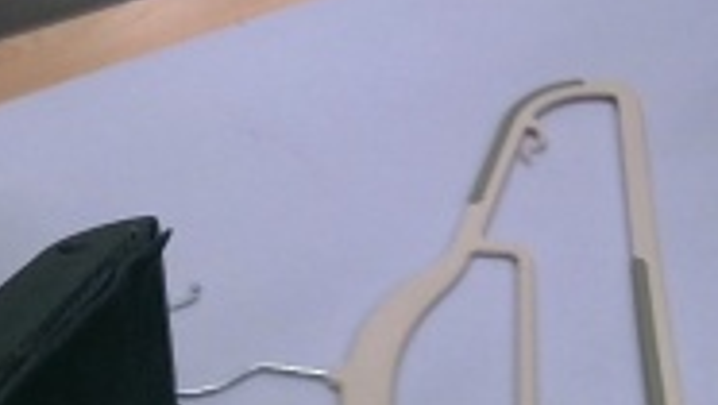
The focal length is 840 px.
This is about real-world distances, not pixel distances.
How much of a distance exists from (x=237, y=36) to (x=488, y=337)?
0.252 metres

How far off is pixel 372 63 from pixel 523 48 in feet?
0.295

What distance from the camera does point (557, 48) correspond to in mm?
485

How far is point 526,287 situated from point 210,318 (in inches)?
5.05

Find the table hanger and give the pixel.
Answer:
(515, 329)

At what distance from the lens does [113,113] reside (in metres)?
0.434

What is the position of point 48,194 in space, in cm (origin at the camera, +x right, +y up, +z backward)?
(-13.8, 0.3, -38.8)

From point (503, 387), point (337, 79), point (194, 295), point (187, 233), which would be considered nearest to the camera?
point (503, 387)

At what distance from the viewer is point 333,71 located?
0.464 m

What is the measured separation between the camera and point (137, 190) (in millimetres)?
391

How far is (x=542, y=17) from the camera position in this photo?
1.681ft

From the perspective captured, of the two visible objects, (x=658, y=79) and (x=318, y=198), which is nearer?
(x=318, y=198)

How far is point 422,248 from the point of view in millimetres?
362

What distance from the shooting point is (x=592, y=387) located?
30.8cm

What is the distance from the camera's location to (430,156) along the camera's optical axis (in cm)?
41.1

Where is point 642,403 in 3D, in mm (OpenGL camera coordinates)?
(105, -74, -301)

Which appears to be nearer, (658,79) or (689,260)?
(689,260)

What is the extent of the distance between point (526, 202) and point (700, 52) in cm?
18.2
